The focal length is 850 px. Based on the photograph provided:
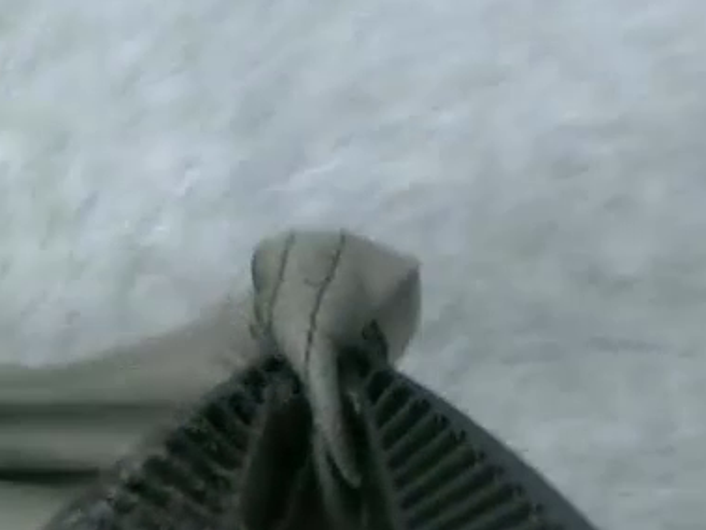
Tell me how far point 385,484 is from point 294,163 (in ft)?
0.512

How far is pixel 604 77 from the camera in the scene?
0.258 metres

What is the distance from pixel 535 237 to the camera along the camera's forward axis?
0.804 feet

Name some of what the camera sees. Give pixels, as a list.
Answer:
- olive shirt [333,292]

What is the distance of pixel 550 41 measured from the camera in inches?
10.22

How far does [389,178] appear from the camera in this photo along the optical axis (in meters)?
0.248

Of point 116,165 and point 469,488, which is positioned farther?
point 116,165

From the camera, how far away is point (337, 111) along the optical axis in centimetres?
25.2

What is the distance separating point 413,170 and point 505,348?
0.058m

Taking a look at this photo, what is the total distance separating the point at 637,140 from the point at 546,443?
3.75 inches

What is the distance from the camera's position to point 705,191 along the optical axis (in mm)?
251

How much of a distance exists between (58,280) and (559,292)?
14.1 cm

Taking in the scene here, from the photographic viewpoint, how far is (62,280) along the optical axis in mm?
239

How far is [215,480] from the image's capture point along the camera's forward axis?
0.103 meters

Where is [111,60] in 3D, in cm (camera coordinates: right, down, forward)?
(-7.2, -6.1, 25.4)

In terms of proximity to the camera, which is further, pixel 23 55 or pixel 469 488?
pixel 23 55

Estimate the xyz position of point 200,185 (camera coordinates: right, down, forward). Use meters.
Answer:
(-0.044, -0.023, 0.246)
